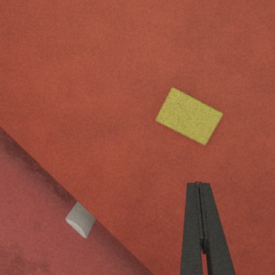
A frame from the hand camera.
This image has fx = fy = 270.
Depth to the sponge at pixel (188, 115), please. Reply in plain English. Looks like 39.6 cm.
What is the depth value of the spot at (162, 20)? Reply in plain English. 38.9 cm, roughly.
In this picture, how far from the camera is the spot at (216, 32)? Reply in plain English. Depth: 38.2 cm.
